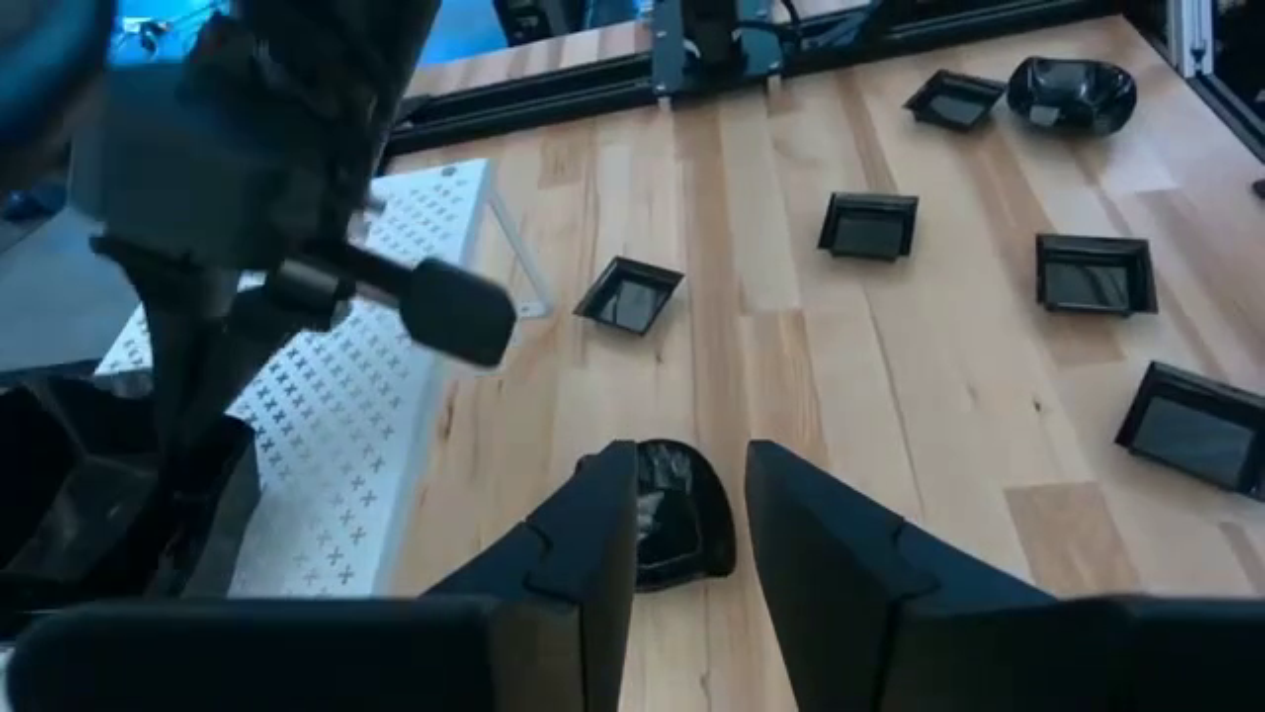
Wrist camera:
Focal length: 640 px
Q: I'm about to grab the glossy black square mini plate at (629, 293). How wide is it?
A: 60mm.
